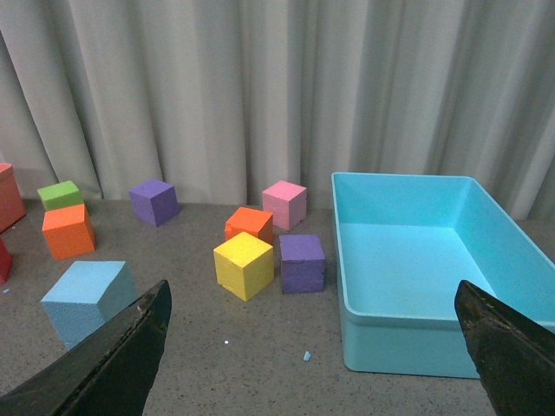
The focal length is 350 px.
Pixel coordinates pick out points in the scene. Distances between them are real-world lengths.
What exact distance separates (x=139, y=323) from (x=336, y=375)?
34.9cm

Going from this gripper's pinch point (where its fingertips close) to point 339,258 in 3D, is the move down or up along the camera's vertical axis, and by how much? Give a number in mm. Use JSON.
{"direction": "down", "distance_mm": 30}

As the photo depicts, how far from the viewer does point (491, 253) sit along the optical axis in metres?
0.504

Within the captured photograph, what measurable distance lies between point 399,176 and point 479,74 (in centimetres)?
23.7

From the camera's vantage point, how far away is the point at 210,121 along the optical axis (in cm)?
62.7

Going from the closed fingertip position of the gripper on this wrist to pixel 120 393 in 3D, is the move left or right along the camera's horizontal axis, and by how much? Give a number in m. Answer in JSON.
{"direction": "left", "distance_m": 0.042}

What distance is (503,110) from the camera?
1.980 feet

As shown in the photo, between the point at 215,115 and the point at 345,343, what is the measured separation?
0.445m

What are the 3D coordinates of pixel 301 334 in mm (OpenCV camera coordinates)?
(29, 151, 426)

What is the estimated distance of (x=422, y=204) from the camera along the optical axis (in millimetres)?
624

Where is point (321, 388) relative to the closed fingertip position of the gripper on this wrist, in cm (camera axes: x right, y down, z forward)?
(3.8, 16.5, 26.4)

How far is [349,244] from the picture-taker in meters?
0.593

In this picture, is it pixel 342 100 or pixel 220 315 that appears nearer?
pixel 220 315

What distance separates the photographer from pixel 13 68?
60.7 cm

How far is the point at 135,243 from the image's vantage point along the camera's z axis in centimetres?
60.1

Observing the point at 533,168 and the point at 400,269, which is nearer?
the point at 400,269

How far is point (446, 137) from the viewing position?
67.5 cm

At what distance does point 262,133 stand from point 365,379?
46.1cm

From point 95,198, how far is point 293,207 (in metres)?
0.437

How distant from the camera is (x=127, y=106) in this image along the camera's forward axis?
608 millimetres

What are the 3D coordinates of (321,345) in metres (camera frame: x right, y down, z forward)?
(0.052, 0.159, 0.412)

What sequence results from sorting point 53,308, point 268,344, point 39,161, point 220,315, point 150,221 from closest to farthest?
point 53,308, point 268,344, point 220,315, point 150,221, point 39,161

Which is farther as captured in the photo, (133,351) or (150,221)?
(150,221)

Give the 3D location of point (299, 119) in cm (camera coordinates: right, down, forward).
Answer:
(4.0, -17.1, 63.4)

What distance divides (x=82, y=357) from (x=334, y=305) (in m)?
0.427

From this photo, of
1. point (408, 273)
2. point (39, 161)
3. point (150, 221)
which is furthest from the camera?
point (39, 161)

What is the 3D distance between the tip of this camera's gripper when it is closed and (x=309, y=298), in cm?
39.4
